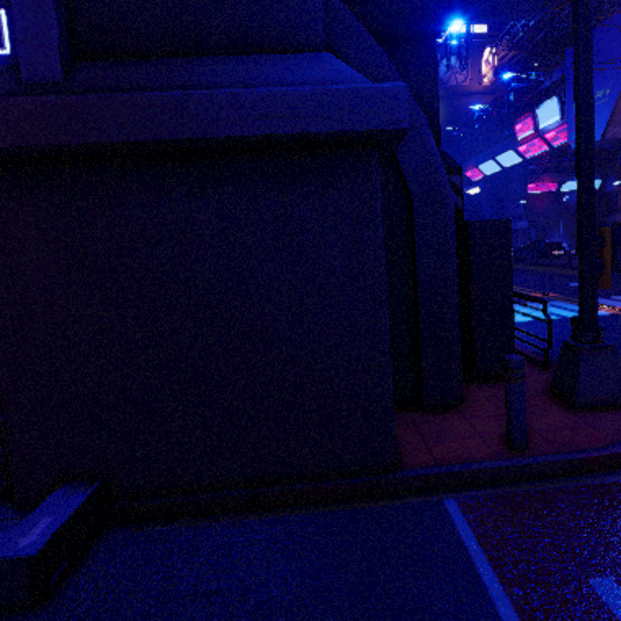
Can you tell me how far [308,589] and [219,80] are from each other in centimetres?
463

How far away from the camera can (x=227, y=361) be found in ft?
17.9

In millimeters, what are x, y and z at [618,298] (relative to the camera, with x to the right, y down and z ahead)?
(11471, -458, 18278)

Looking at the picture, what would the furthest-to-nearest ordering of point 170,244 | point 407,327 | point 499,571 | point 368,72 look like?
point 407,327
point 368,72
point 170,244
point 499,571

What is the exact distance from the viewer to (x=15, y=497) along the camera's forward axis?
18.6 ft

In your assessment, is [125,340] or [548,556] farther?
[125,340]

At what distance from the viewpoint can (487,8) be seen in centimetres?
1061

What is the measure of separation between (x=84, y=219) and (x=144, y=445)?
2319 millimetres

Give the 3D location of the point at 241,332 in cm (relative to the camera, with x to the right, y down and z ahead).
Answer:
(-67, 22, 541)

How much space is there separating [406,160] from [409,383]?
3175 mm

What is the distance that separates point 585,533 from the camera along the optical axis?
4368 millimetres

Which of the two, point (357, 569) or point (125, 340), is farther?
point (125, 340)

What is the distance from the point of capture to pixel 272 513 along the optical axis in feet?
17.6

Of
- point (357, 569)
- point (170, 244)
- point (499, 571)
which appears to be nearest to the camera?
point (499, 571)

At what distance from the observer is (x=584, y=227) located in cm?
685

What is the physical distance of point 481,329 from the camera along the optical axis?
8.57m

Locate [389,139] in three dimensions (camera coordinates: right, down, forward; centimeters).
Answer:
(79, -167, 502)

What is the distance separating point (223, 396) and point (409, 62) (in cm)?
680

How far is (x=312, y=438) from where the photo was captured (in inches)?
218

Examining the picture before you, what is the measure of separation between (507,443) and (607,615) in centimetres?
247

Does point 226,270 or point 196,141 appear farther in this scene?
point 226,270

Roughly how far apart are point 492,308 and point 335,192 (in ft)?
14.7

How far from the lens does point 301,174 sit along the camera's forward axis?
5.21 m
